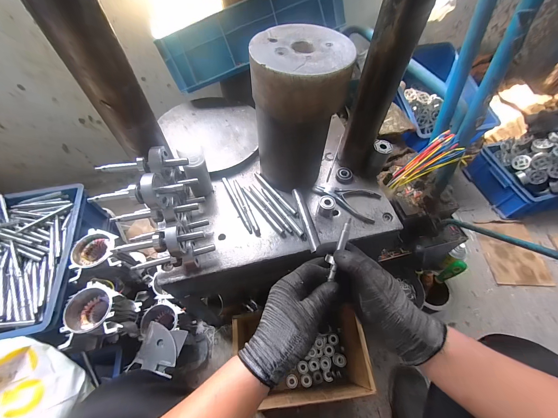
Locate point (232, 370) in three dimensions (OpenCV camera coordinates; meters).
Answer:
(-0.052, 0.180, 0.274)

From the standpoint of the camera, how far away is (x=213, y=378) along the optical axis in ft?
0.89

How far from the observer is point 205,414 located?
24.7cm

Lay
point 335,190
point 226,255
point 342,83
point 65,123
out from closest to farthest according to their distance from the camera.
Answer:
point 342,83
point 226,255
point 335,190
point 65,123

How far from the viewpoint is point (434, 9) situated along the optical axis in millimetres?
821

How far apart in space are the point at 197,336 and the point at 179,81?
28.06 inches

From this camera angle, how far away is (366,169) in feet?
1.75

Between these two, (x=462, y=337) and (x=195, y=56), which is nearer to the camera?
(x=462, y=337)

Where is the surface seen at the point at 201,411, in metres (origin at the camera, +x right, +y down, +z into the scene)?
(-0.078, 0.205, 0.249)

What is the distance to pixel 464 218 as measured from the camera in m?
1.04

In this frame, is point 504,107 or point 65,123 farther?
point 504,107

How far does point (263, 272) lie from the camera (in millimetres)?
776

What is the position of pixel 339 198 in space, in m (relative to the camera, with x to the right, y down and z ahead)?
(0.123, -0.022, 0.500)

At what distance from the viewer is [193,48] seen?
1.868 feet

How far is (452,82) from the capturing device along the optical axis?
468mm

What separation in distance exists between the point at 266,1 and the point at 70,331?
2.721 feet

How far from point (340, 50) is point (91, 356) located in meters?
0.85

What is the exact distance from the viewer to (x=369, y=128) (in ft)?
1.56

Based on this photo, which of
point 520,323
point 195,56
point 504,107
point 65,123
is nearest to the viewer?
point 195,56

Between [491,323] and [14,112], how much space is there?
1.74 meters

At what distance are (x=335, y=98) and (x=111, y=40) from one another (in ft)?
0.92

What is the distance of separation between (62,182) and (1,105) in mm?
345
